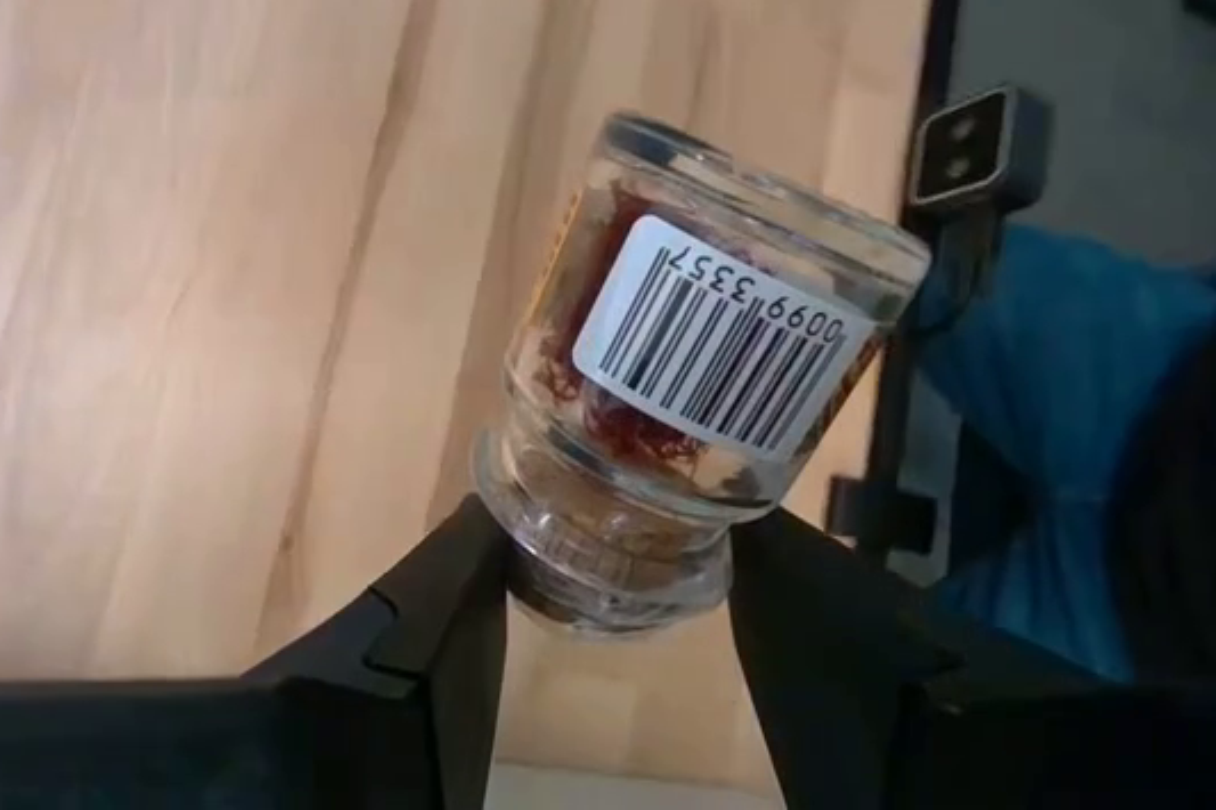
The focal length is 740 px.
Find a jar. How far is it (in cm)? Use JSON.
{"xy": [726, 288], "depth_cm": 7.3}
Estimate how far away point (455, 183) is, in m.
0.273
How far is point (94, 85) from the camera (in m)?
0.235
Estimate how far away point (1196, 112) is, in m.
1.716
